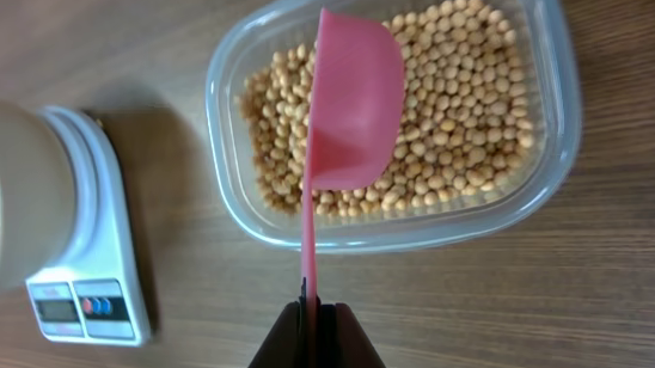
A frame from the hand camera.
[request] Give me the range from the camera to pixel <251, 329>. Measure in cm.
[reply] 28.7
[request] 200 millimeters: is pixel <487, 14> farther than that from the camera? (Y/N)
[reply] N
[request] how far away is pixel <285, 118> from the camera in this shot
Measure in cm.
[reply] 20.0
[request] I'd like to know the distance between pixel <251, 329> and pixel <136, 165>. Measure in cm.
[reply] 17.0
